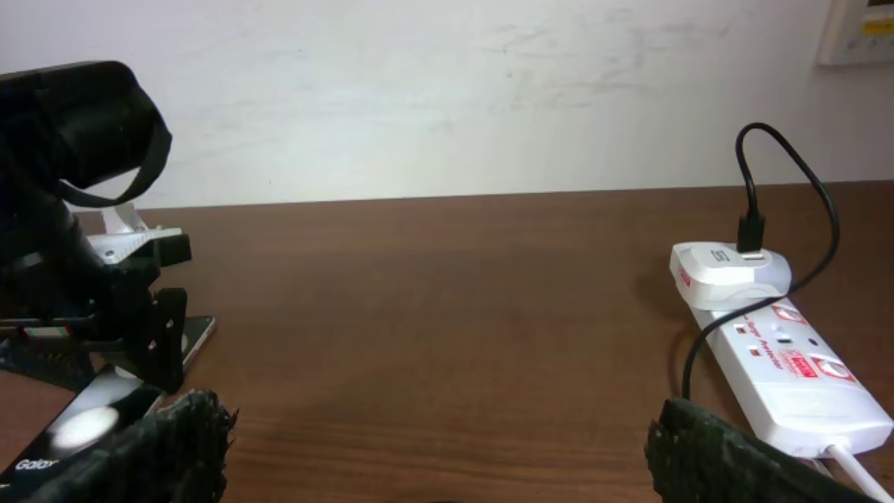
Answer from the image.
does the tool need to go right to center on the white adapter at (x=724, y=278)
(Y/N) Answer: Y.
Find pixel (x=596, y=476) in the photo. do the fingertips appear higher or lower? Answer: Higher.
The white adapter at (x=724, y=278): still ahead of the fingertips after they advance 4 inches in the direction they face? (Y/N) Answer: Y.
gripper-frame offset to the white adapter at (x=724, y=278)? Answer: Right: 7.7 inches / down: 3.1 inches / forward: 8.3 inches.
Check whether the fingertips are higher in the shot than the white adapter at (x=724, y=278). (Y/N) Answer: N.
